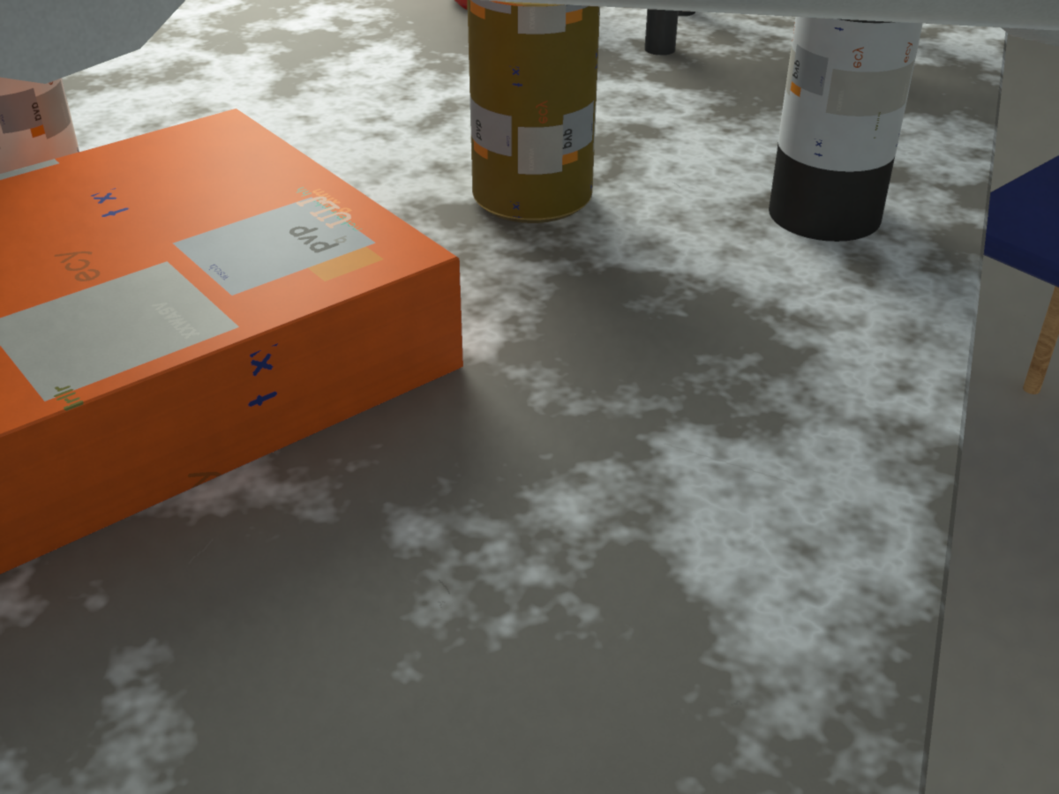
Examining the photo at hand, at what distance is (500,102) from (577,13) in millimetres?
58

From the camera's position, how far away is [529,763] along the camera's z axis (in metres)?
0.360

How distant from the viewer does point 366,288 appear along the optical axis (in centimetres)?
47.0

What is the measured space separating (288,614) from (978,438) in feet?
5.631

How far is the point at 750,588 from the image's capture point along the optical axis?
41.9 centimetres

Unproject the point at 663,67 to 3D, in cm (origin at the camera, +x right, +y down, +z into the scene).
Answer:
(9.1, -22.5, 80.8)

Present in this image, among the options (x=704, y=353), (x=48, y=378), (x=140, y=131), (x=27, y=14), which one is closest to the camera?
(x=27, y=14)

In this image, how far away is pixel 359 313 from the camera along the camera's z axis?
0.471 meters

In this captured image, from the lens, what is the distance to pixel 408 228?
510 mm

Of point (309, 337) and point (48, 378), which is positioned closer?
point (48, 378)

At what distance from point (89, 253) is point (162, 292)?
1.90 inches

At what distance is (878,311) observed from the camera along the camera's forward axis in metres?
0.563

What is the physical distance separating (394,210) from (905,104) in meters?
0.268

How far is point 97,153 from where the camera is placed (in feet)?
1.861

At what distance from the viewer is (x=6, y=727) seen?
370 millimetres

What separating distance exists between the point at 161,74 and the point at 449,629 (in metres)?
0.536

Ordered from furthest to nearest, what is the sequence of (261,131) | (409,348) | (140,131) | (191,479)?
(140,131) → (261,131) → (409,348) → (191,479)

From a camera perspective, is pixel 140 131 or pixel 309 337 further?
pixel 140 131

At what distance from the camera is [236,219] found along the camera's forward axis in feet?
1.691

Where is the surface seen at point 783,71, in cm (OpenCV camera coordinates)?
(17.2, -22.1, 80.4)

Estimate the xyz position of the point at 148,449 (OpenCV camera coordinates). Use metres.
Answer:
(-0.140, 0.019, 0.437)

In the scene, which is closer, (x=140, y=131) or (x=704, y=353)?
(x=704, y=353)

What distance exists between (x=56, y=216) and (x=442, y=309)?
0.575ft
